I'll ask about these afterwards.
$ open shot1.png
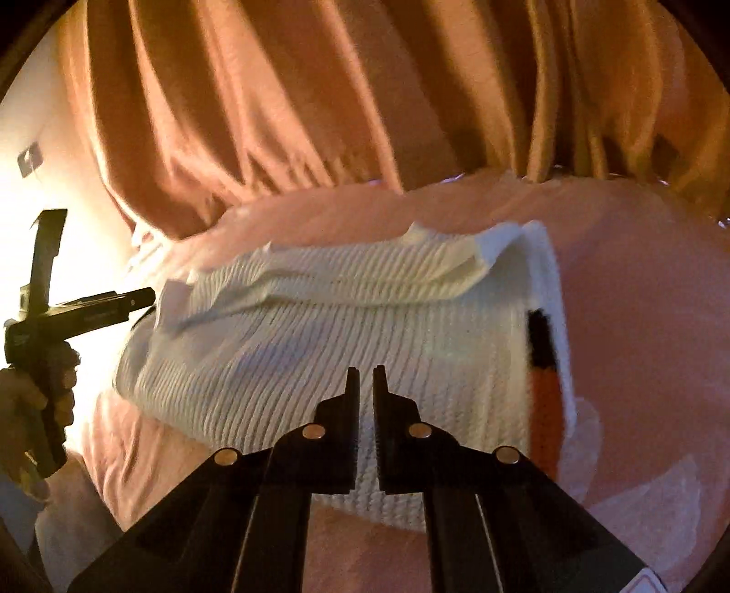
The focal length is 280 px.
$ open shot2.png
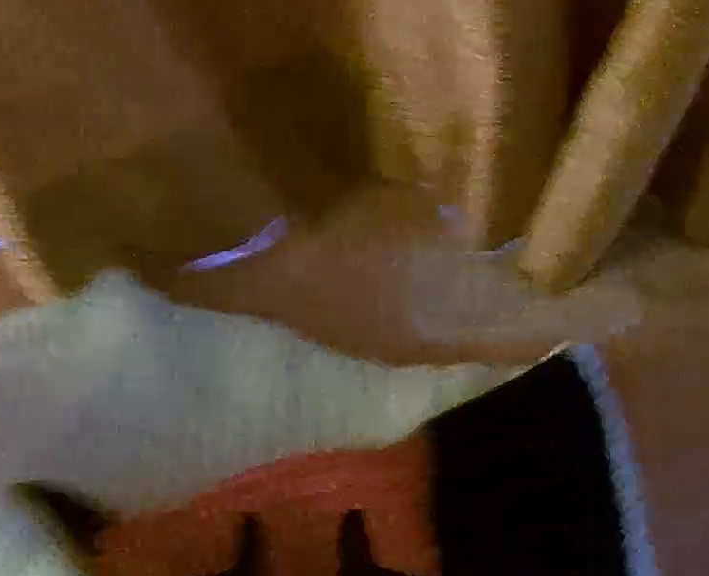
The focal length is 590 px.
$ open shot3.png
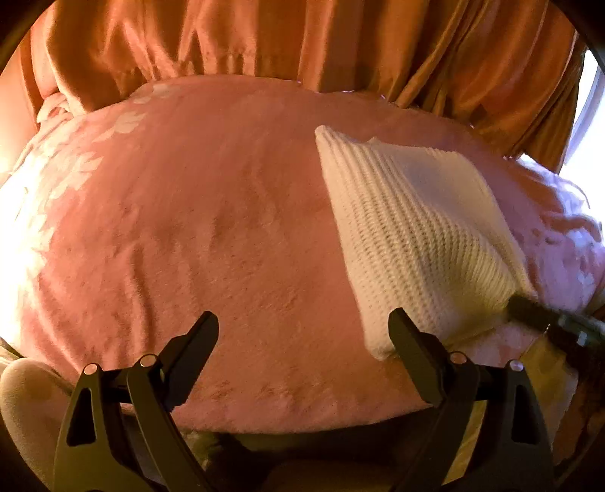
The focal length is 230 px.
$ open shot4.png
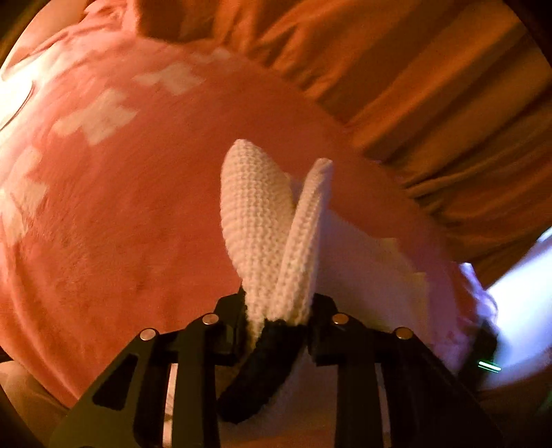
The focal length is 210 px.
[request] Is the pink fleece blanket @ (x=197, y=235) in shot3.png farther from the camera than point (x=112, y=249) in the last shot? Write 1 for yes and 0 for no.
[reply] 1
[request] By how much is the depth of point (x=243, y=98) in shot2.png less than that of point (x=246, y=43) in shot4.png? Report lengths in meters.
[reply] 0.114 m
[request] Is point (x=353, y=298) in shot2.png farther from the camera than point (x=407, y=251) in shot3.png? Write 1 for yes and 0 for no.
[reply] 1
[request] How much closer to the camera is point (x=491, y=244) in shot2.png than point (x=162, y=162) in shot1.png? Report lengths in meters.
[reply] 0.199 m
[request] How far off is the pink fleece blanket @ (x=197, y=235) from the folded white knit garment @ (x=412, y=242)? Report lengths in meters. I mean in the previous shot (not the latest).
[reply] 0.199 m
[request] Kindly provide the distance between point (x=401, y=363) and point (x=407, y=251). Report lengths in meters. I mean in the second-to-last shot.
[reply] 0.106 m
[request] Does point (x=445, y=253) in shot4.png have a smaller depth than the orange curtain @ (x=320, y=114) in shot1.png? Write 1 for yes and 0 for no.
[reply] 0
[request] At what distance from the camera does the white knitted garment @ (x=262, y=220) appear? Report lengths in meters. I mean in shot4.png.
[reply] 0.106 m
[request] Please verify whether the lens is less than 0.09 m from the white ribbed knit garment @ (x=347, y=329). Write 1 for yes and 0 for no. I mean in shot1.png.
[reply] 0
